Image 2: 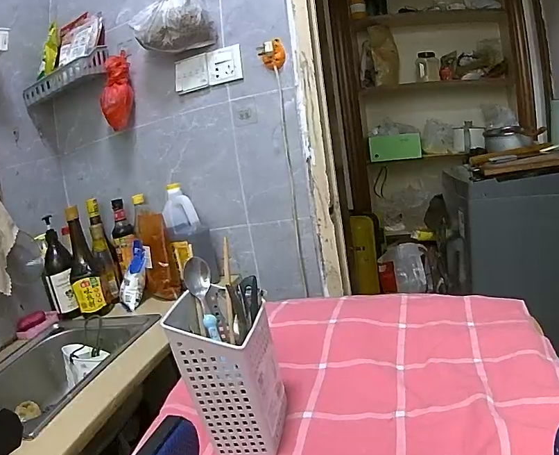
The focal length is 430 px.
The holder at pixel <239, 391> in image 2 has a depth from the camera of 0.378 m.
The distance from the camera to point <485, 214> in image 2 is 1.160 m.
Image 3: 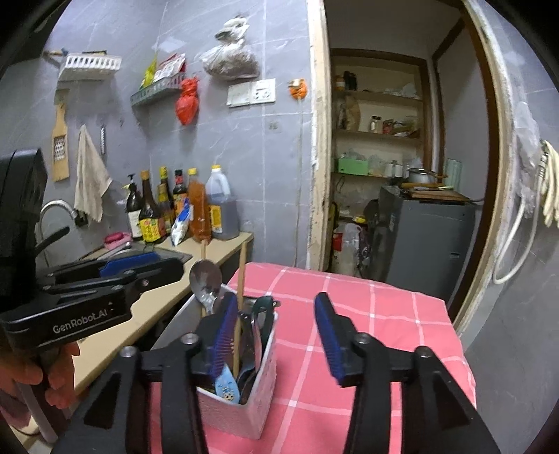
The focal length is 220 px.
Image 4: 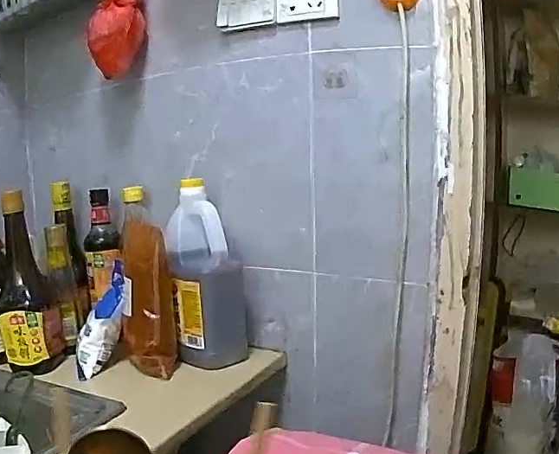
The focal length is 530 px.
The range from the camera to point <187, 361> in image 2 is 0.382 m.
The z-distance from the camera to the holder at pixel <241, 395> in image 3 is 0.172 m.
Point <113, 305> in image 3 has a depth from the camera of 0.077 m.
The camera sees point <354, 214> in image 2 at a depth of 2.030 m.
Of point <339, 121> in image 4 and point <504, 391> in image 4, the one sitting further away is point <504, 391> in image 4.
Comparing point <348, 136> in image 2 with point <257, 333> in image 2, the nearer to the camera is point <257, 333> in image 2.
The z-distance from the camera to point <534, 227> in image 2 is 1.128 m.
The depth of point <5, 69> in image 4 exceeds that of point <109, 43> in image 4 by 0.169 m.
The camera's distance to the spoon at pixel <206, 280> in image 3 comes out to 0.189 m.
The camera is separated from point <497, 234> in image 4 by 1.757 m.
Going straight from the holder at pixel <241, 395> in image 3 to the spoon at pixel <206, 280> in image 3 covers 0.122 m.
